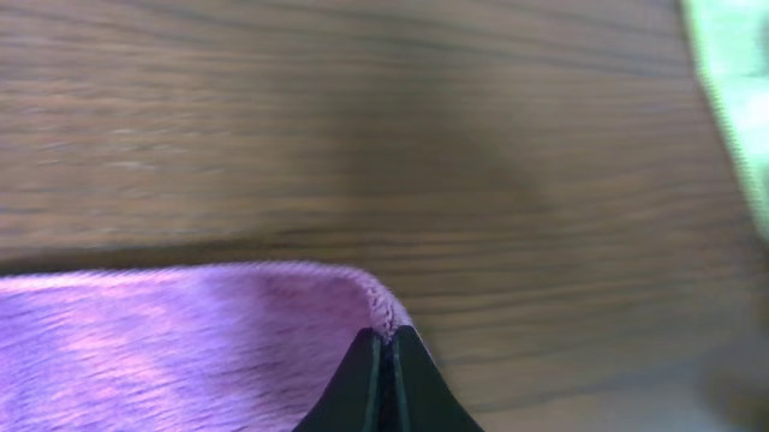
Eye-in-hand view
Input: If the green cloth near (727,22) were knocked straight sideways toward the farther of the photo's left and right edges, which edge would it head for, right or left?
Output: left
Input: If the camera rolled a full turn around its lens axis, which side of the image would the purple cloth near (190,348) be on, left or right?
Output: left
